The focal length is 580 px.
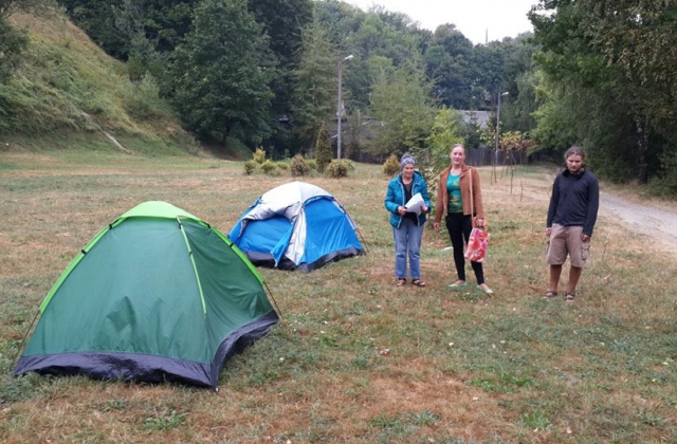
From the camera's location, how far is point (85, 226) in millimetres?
10703

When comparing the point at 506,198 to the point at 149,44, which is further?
the point at 149,44

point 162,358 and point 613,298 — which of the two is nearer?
point 162,358

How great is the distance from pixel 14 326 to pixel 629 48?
21.7ft

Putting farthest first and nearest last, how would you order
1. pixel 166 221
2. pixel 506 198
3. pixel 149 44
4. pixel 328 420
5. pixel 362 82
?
pixel 362 82
pixel 149 44
pixel 506 198
pixel 166 221
pixel 328 420

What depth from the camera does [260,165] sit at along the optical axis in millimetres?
23500

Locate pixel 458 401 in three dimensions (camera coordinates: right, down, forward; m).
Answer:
(0.82, 1.23, 3.96)

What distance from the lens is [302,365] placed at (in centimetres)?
454

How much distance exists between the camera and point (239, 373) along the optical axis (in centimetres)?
434

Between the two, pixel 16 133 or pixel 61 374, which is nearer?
pixel 61 374

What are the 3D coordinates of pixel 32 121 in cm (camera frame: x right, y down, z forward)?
(-1492, -492, 2811)

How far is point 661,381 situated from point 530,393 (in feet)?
3.55

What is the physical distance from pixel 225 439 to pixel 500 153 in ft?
147

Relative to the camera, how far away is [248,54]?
40.3 meters

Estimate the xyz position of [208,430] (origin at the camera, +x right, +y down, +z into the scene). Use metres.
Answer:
(-0.79, 1.28, 3.53)

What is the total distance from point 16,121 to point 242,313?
2720cm

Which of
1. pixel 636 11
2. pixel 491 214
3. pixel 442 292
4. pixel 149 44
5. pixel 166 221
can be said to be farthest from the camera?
pixel 149 44

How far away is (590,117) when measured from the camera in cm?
2206

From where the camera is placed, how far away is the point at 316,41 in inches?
1812

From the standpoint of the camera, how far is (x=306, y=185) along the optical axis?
8.26 m

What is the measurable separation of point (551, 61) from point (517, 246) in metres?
11.0

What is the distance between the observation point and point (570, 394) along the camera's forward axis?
13.2 feet

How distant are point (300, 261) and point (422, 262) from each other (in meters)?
1.84
